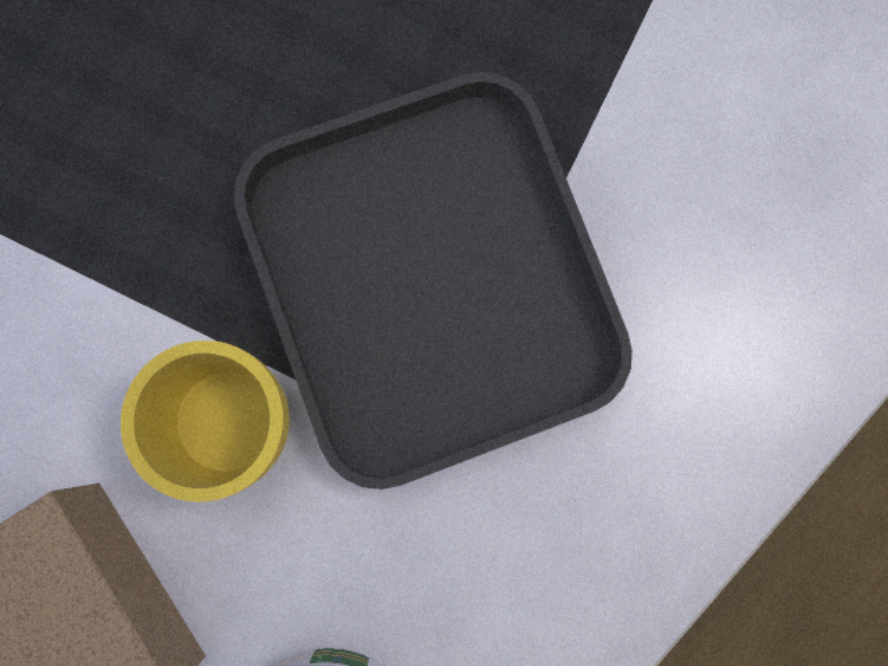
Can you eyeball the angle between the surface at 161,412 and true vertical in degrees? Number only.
8
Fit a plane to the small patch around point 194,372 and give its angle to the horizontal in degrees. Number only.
81
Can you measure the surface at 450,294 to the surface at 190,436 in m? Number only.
0.12
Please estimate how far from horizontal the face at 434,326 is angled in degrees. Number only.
0
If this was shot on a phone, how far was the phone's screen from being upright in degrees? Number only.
83
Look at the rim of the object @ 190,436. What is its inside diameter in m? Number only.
0.05
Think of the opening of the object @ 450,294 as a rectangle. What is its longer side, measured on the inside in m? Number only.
0.14
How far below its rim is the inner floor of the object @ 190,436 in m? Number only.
0.04
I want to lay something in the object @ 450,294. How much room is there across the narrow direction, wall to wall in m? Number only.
0.12
